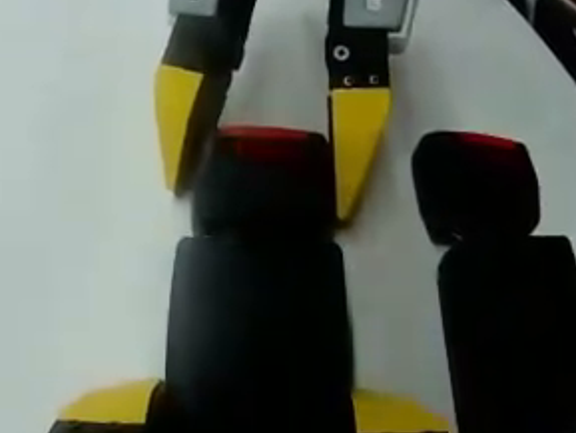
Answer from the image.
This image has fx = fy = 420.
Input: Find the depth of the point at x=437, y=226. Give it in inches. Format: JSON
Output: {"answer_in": 6.3}
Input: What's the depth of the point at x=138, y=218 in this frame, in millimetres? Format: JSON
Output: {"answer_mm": 160}
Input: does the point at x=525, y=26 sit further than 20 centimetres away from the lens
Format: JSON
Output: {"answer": true}
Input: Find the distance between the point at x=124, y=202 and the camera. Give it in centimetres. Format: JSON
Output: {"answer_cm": 16.4}
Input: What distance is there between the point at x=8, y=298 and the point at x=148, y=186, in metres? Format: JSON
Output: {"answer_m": 0.074}
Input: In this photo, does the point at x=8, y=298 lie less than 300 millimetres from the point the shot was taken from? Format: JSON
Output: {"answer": true}
